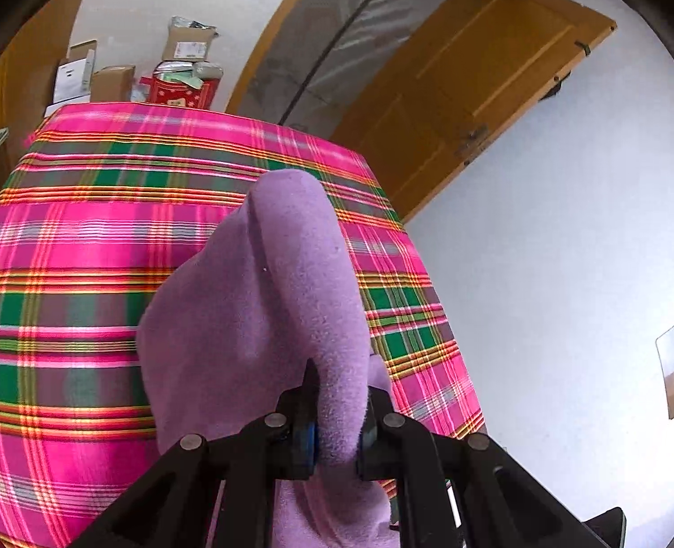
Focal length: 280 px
Estimate the real-world distance between point [532, 446] and point [227, 452]. Measure in centimetres.
roughly 130.0 centimeters
Quick check: how far is point [494, 366] from point [147, 223]? Measure in centimetres.
roughly 127.8 centimeters
Is point [522, 217] located more distant from the camera compared to point [296, 400]? Answer yes or no.
yes
the depth at point [127, 460]? Measure in centimetres.
roughly 14.0 centimeters
